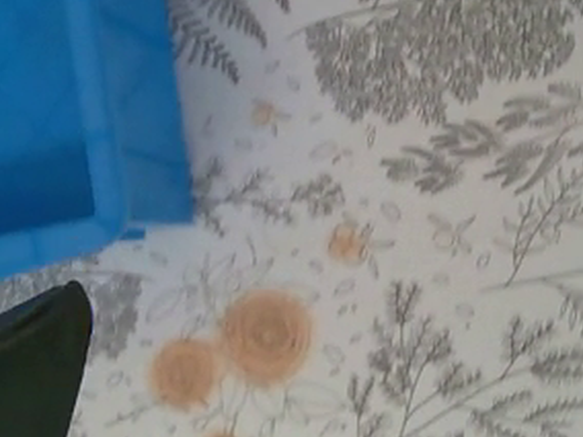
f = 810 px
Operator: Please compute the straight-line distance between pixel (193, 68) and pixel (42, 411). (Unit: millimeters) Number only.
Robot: 245
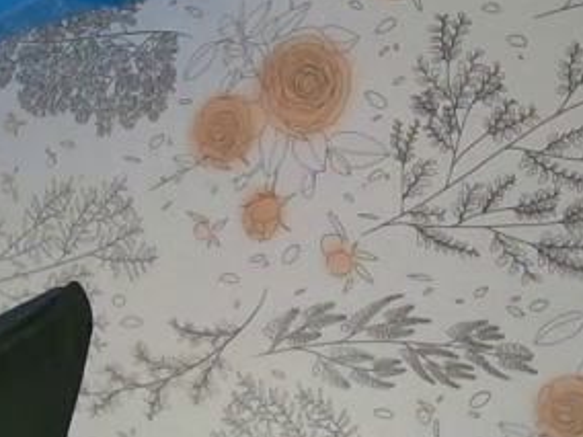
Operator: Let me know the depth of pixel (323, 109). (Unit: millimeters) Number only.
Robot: 315
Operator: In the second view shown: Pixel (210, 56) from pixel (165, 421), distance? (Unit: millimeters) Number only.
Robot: 161
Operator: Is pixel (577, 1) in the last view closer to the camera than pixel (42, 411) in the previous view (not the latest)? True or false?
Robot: false
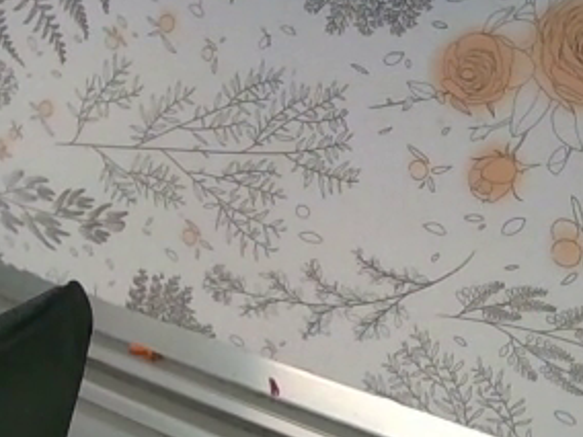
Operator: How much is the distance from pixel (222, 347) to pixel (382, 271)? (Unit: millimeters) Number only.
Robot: 93
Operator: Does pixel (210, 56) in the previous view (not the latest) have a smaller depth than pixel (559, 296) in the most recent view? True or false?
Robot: false
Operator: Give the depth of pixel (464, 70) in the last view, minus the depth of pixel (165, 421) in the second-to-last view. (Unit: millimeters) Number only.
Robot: -71
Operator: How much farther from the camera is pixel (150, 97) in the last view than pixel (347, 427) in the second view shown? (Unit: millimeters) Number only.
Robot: 51
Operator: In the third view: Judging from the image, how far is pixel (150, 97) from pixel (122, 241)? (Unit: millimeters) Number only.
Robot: 72
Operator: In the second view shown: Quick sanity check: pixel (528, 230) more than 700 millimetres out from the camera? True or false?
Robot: false
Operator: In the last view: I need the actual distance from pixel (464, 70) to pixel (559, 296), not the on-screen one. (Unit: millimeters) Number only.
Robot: 89
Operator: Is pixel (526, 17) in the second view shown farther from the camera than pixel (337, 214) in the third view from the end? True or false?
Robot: false
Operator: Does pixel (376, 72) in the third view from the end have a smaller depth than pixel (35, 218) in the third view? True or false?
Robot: true
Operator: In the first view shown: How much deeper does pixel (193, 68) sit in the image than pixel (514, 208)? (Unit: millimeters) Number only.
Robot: 47
